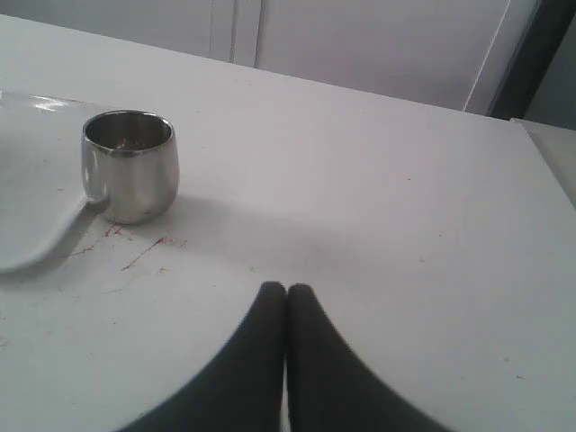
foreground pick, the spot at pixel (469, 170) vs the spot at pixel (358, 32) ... The spot at pixel (469, 170).
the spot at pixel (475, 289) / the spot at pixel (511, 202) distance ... 17.1 centimeters.
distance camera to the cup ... 34.7 centimeters.
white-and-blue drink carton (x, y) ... Not found.
